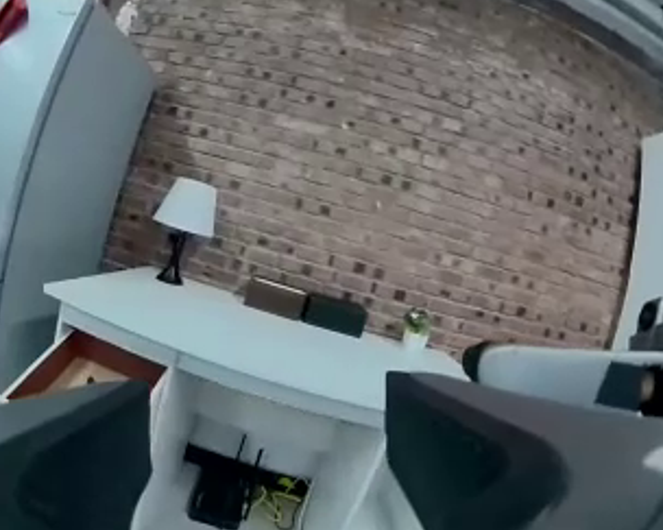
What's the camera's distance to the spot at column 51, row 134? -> 63.7 cm
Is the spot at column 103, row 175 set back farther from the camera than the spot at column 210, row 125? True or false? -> false
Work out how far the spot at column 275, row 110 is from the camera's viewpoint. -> 119.0 cm
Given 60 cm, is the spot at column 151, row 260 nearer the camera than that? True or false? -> false
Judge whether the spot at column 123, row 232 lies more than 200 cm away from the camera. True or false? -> false
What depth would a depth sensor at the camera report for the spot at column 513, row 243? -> 132.9 cm
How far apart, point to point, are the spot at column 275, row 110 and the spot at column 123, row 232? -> 80.0 cm
